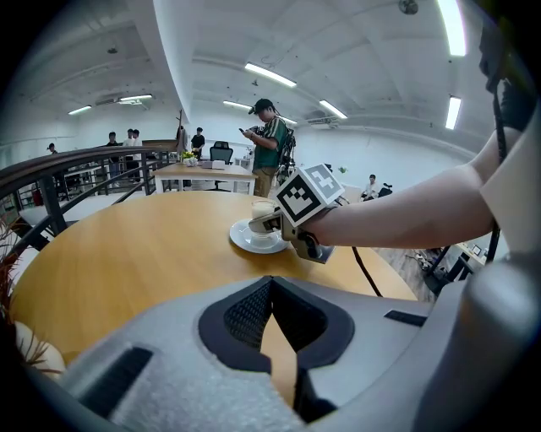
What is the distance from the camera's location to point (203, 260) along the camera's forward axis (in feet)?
0.74

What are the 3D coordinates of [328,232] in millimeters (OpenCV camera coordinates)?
(91, 28, 189)

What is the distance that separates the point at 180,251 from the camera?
230mm

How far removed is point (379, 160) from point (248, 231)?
536.7 centimetres

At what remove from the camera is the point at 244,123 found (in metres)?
5.29

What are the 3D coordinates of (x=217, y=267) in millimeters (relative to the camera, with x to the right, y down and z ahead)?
(-98, 98, 218)

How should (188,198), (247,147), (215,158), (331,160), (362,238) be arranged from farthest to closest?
(247,147) → (331,160) → (215,158) → (188,198) → (362,238)

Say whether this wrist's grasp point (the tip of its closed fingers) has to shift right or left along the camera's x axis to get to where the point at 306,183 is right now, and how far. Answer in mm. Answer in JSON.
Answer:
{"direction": "right", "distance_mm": 41}

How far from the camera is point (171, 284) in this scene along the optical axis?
160mm

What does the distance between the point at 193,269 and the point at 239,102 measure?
6826 millimetres

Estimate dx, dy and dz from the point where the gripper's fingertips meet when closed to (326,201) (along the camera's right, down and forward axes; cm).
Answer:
(6.6, -7.1, 5.1)

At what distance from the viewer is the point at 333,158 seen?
5016 millimetres

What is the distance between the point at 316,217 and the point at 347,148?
5921 mm

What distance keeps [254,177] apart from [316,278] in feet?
3.80

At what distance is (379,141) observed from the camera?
3361 millimetres

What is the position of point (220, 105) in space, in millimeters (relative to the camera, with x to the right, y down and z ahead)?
(-2282, -4942, 4523)

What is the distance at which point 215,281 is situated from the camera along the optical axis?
189mm

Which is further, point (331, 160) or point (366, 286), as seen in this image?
point (331, 160)

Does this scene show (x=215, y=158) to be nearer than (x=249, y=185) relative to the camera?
No

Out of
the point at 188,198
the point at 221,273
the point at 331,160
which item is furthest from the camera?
the point at 331,160

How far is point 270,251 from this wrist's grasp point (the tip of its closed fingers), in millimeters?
163

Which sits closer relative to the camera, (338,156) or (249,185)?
(249,185)

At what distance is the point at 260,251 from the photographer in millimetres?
268

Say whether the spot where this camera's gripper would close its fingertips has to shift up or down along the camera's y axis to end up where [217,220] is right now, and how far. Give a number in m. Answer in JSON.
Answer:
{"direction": "up", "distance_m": 0.035}

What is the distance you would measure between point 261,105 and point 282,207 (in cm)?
151.2

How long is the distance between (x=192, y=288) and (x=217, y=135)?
21.998 feet

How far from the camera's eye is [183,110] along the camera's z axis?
103.77 inches
